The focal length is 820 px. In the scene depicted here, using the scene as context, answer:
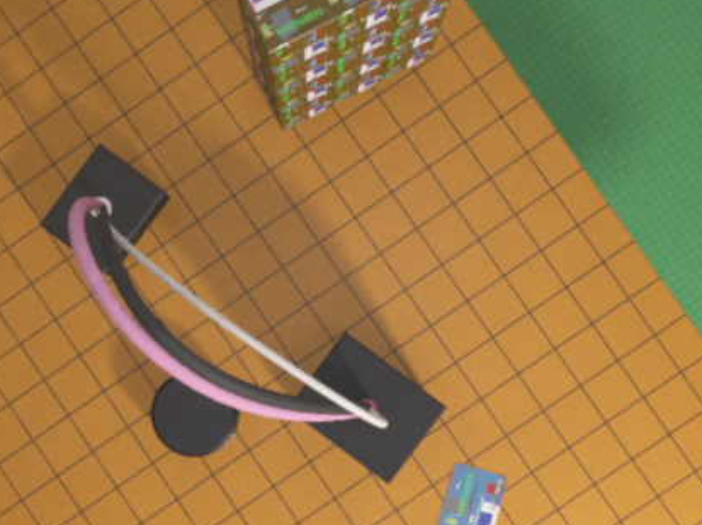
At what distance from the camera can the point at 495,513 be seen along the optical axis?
80.7 centimetres

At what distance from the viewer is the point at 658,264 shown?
148.7cm

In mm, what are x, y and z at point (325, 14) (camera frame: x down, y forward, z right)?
(-184, 637, -20)

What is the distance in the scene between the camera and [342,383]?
2.340ft

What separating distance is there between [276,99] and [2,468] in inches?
17.97

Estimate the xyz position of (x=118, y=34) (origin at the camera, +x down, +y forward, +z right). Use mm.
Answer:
(-231, 850, -238)

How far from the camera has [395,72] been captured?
2.782ft

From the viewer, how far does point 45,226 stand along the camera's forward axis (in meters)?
0.793

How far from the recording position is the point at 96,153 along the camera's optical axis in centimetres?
80.3

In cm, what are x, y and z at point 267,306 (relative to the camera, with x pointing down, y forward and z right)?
(4.5, 82.4, -8.4)

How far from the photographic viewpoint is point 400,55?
31.63 inches

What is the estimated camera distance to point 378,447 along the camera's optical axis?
708mm

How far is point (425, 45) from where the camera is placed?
81.4cm
